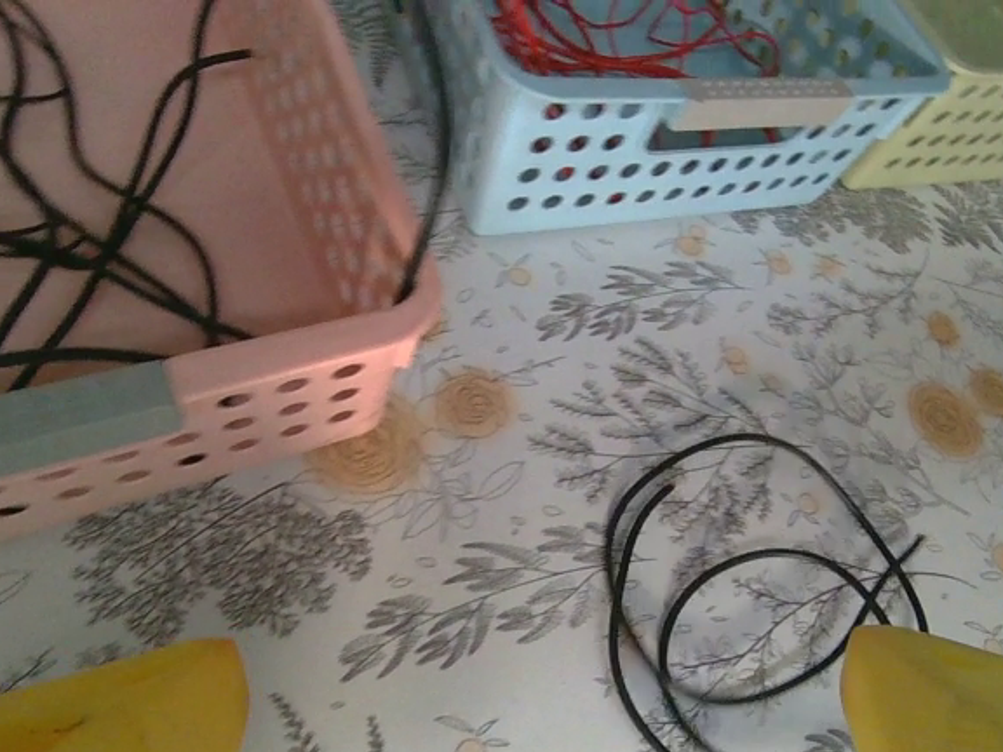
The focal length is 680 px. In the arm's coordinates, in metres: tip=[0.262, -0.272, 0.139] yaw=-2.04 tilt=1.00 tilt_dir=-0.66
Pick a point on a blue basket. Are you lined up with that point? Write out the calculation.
Blue basket: at (733, 148)
Spot straight below the gripper: (422, 739)
Error right in the image ≈ 0.103 m
Error up in the image ≈ 0.217 m
Image right, in the arm's axes = (cos(yaw), sin(yaw)) = (cos(-2.04), sin(-2.04)) = (-0.452, -0.892)
Image up, in the arm's axes = (-sin(yaw), cos(yaw)) = (0.892, -0.452)
Move = error right × image right + error up × image up = 0.103 × (-0.452, -0.892) + 0.217 × (0.892, -0.452) = (0.147, -0.190) m
New position = tip + move = (0.262, -0.272) + (0.147, -0.190) = (0.409, -0.462) m
Distance to move = √(0.147² + (-0.190)²) = 0.240 m
Lined up (within 0.02 m)? 0.240 ≥ 0.02, so no
